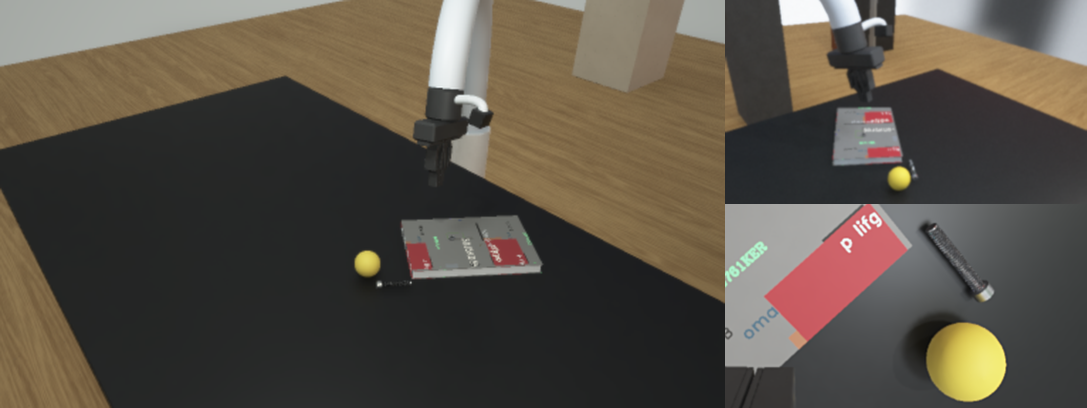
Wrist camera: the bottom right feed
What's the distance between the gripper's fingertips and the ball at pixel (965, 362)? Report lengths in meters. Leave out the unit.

0.150

